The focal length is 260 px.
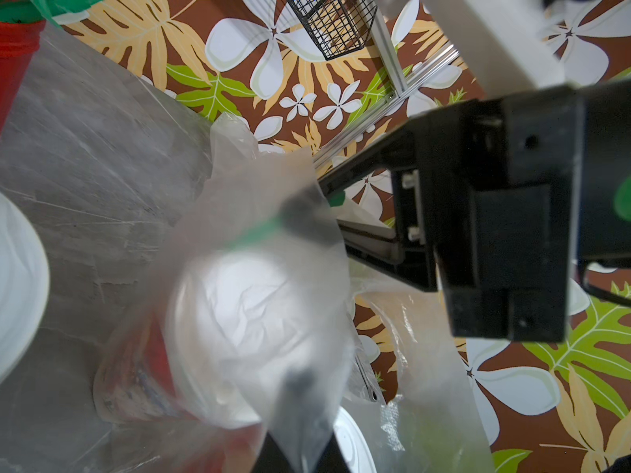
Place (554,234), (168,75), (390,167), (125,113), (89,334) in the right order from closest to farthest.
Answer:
(554,234)
(390,167)
(89,334)
(125,113)
(168,75)

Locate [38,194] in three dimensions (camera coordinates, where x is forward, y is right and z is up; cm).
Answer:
(24.1, -27.2, 3.9)

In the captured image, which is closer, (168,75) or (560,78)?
(560,78)

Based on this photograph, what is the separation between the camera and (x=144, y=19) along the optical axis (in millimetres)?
413

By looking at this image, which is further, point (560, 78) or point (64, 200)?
point (64, 200)

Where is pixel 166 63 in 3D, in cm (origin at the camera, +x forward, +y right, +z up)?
(47.8, -28.2, 30.5)

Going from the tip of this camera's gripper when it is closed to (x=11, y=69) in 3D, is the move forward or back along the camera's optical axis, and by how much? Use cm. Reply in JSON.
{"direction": "forward", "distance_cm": 6.0}

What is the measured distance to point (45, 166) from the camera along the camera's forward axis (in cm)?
25.7

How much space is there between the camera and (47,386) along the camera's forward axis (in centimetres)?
18.9

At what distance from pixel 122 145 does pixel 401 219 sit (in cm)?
40.4

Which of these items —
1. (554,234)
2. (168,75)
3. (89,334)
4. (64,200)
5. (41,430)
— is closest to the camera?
(554,234)

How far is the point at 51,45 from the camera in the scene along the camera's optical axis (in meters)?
0.331

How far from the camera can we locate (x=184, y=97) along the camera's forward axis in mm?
543

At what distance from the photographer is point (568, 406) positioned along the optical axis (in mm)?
516

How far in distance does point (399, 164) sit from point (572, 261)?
55 mm

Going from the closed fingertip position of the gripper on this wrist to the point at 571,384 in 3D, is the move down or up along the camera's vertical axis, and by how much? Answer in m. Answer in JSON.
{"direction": "down", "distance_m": 0.203}

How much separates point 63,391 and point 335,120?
77.0 cm

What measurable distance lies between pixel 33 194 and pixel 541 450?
0.850 meters

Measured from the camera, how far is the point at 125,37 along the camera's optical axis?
0.423 meters

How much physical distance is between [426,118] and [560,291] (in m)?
0.060

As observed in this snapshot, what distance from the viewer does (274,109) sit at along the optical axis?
666mm

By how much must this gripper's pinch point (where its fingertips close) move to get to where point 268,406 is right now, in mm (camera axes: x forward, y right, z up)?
(-2, -10, -7)

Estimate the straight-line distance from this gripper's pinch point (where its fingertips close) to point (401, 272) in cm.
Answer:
5.9

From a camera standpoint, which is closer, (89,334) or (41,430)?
(41,430)

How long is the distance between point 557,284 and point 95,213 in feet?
1.217

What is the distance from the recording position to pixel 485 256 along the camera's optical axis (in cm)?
8.0

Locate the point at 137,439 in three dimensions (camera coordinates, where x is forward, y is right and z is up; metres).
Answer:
(0.220, -0.154, -0.164)
